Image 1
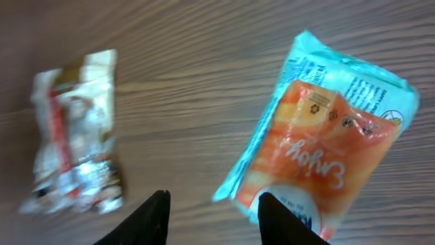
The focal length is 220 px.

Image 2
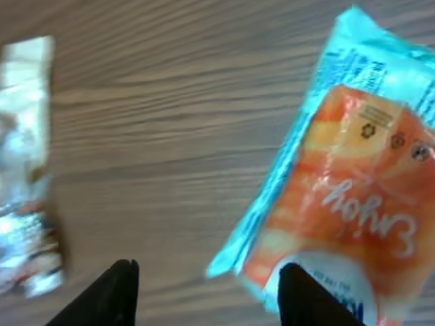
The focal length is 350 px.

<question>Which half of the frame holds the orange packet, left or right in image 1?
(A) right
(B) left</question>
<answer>A</answer>
